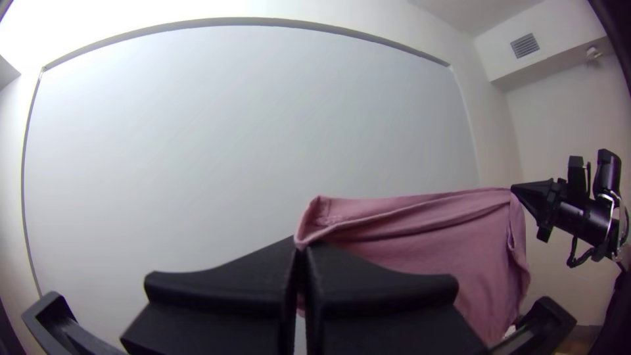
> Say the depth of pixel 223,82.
49 centimetres.
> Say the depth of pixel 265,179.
51 centimetres.
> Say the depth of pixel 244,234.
48 centimetres.
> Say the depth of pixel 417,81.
64 centimetres.
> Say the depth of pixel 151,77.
44 centimetres.
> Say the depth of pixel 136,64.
44 centimetres.
